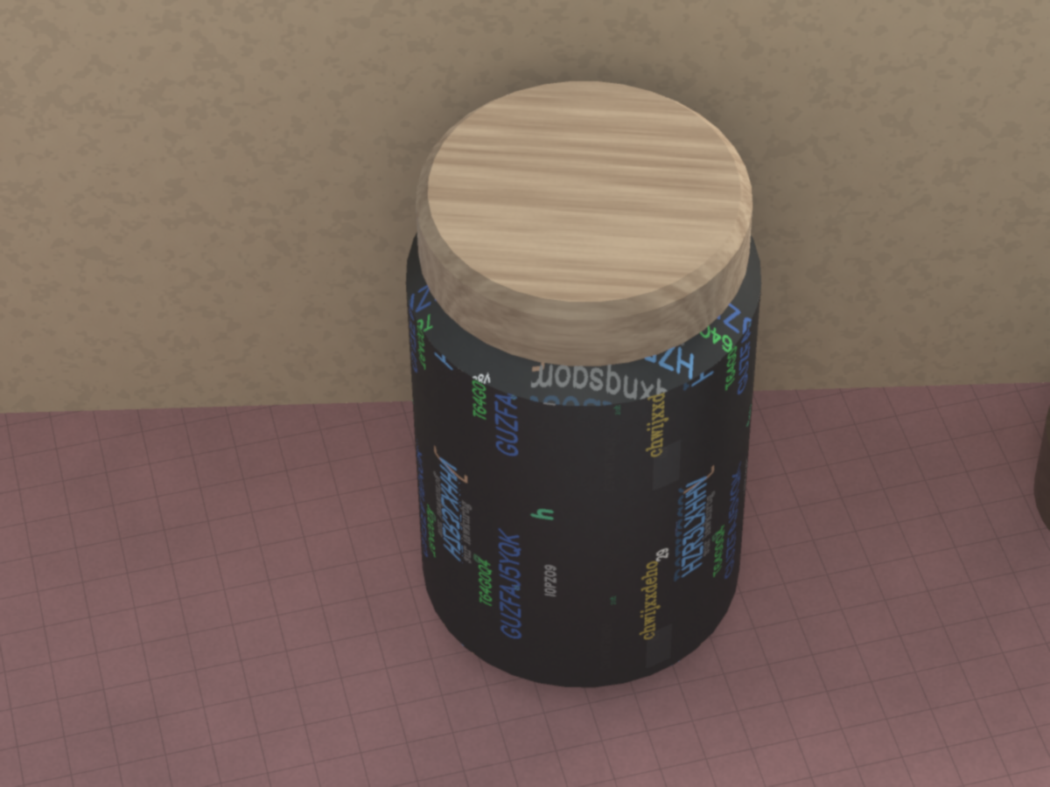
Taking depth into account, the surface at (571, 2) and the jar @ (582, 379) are 2.9 inches apart.
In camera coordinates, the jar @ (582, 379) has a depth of 18.5 inches.
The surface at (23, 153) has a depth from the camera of 20.8 inches.
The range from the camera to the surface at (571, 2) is 19.9 inches.
